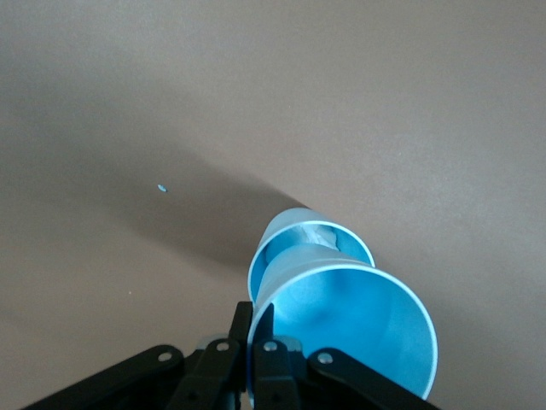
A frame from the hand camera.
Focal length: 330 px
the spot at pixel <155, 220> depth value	26.7 cm
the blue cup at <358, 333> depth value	17.9 cm
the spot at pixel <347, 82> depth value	24.8 cm
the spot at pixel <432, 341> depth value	13.6 cm
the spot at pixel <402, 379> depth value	14.3 cm
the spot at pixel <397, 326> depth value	15.8 cm
